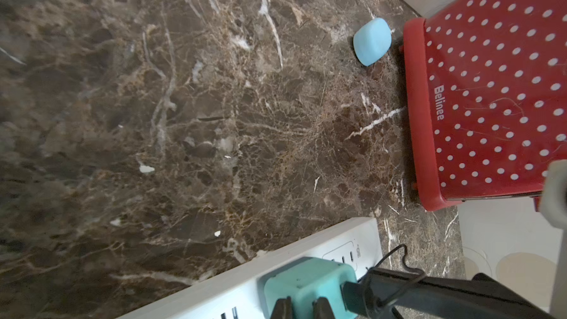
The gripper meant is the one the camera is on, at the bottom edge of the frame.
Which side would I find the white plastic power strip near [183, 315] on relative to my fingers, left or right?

left

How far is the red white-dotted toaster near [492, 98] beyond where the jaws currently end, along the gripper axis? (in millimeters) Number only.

206

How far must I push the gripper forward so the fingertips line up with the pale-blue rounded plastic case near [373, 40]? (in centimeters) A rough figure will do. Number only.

23

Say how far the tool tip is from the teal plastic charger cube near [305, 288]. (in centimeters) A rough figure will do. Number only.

1

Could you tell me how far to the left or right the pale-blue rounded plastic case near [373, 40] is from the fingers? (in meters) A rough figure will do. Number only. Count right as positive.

0.09

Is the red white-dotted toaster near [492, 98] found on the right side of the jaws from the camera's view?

Yes

